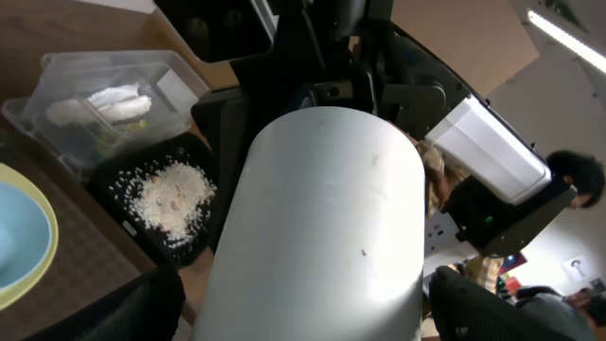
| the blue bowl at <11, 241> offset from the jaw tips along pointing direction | 174 millimetres |
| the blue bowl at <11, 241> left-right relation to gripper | left |
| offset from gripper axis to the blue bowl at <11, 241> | 297 millimetres left; 128 millimetres down |
